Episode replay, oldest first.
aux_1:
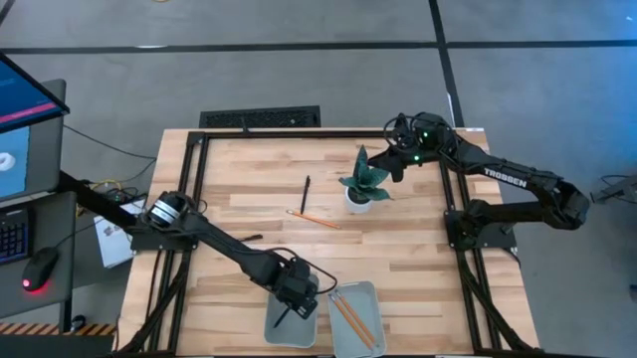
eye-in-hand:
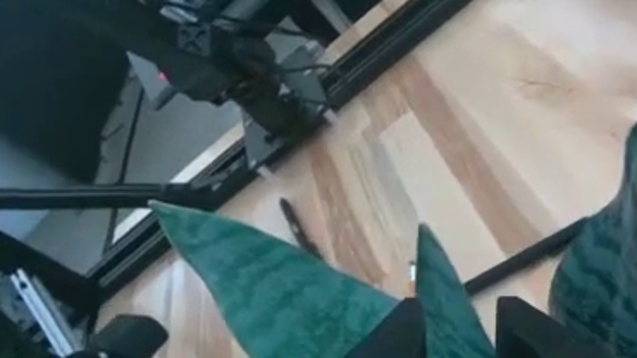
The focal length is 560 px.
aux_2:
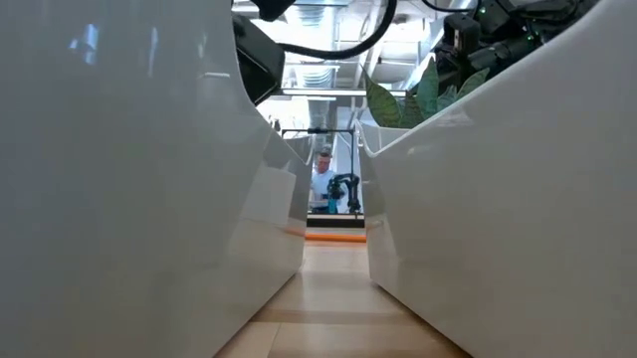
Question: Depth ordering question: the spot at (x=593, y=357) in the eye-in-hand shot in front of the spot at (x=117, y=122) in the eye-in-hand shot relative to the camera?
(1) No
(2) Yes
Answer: (2) Yes

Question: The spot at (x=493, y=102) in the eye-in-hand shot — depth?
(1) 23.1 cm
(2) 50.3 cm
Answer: (2) 50.3 cm

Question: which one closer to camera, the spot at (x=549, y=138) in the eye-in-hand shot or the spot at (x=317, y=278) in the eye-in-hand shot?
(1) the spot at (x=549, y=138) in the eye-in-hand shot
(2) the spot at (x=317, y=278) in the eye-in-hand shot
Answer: (2) the spot at (x=317, y=278) in the eye-in-hand shot

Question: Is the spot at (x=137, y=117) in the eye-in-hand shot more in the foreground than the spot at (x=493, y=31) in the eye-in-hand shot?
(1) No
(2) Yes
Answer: (1) No

